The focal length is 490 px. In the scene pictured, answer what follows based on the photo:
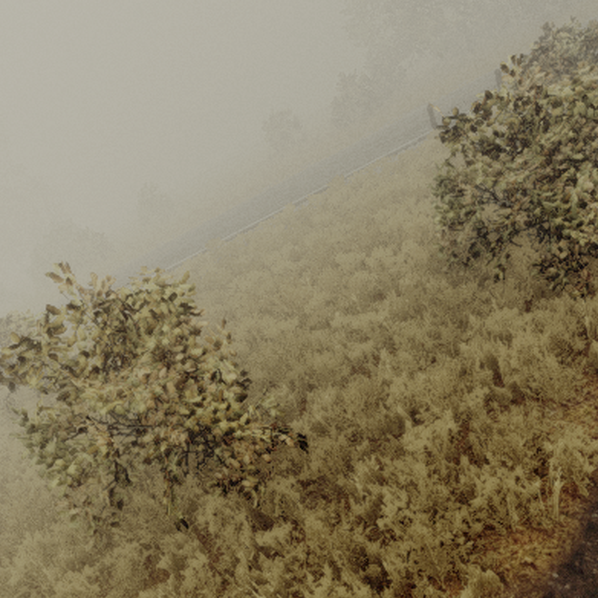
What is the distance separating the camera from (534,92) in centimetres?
601

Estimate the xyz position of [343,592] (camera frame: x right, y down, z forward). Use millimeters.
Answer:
(322, 2137, 3344)

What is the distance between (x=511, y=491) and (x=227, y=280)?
1009 cm

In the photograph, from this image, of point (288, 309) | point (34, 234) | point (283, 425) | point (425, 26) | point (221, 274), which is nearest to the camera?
point (283, 425)

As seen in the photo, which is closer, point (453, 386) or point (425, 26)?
point (453, 386)

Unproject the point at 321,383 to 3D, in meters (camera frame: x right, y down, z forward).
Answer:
(0.29, 1.15, 6.52)

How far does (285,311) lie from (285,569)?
17.7 feet

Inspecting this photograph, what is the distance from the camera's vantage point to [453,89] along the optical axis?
89.8ft

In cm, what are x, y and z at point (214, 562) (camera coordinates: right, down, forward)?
(-88, 273, 471)

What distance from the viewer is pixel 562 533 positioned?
368cm

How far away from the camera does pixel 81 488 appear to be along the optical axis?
490 cm

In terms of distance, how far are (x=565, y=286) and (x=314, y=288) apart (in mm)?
4564

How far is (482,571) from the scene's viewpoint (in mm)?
3559

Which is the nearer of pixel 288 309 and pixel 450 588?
pixel 450 588

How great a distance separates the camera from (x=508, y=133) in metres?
6.45

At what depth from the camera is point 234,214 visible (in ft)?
73.1

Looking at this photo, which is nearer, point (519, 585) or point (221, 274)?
point (519, 585)

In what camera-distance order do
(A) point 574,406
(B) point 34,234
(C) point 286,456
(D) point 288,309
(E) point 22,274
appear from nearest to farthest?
1. (A) point 574,406
2. (C) point 286,456
3. (D) point 288,309
4. (B) point 34,234
5. (E) point 22,274

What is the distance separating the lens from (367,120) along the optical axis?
1196 inches

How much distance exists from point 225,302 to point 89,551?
6.97 metres
